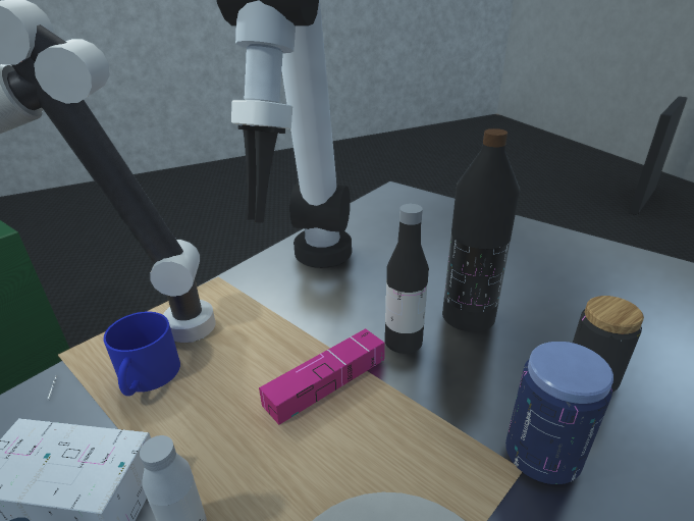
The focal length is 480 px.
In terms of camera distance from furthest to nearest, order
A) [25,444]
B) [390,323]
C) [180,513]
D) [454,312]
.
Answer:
[454,312], [390,323], [25,444], [180,513]

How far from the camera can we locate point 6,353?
147.8 centimetres

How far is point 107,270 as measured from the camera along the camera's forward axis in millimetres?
2504

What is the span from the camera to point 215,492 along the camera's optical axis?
1.789 ft

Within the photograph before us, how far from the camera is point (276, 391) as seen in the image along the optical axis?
0.630 meters

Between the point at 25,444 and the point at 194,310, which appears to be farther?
the point at 194,310

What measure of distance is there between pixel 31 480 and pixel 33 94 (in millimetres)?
437

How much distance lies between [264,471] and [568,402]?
34.9 cm

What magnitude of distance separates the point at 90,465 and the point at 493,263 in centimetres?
57.6

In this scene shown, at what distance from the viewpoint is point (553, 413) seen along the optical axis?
0.491 metres

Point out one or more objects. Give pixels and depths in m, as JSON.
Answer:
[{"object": "bottle", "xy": [480, 237], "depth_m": 0.696}, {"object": "box", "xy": [60, 481], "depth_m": 0.487}, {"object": "jar", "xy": [558, 411], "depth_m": 0.487}]

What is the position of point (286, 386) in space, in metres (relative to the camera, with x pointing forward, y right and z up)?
(0.636, -0.080, -0.168)

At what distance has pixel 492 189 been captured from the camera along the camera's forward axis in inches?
26.11

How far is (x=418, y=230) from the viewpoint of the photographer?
2.146 ft

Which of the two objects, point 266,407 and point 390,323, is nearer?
point 266,407

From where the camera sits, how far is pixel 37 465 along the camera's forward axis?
1.654 feet

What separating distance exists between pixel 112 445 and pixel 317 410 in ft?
0.825

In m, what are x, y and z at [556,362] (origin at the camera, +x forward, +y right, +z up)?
(0.510, 0.222, -0.108)
